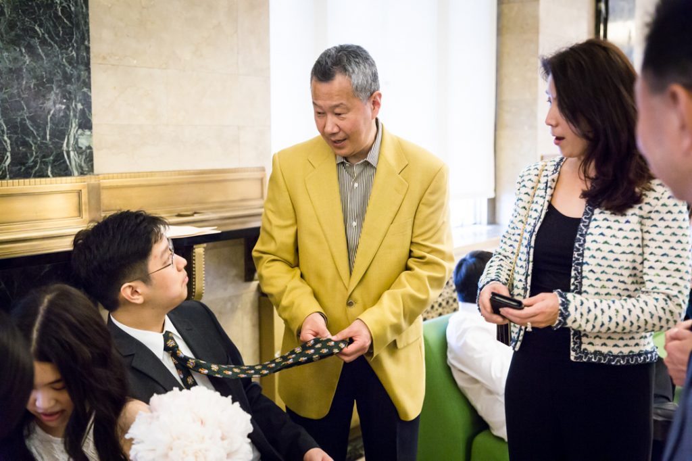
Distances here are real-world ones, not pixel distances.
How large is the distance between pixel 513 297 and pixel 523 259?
0.13m

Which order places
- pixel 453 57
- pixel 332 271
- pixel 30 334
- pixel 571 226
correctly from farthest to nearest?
pixel 453 57
pixel 332 271
pixel 571 226
pixel 30 334

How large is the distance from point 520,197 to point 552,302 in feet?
1.23

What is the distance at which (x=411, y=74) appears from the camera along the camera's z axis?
4.49m

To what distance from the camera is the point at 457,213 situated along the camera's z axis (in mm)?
5195

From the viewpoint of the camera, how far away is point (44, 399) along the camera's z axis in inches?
60.1

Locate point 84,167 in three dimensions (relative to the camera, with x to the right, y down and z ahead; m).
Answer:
(-0.97, -0.23, 2.68)

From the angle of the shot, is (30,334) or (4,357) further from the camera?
(30,334)

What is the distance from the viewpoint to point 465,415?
9.77 feet

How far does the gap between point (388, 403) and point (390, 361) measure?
0.14 metres

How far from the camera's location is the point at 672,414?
273cm

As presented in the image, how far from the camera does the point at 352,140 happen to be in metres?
2.18

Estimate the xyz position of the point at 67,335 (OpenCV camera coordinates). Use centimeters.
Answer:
(-59, 22, 154)

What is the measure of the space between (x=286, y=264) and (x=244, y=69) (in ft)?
4.23

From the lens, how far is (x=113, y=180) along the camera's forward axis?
2.71 m

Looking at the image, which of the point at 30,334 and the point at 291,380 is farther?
the point at 291,380

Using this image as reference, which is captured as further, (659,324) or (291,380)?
(291,380)

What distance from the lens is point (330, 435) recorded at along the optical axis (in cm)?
228

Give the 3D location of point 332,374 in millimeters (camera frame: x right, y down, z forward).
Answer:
(-43, 444, 2229)

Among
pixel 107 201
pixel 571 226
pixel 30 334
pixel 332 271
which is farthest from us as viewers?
pixel 107 201

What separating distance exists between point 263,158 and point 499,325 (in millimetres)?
1669

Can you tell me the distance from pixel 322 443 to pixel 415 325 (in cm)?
47

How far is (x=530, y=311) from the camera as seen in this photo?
1.75m
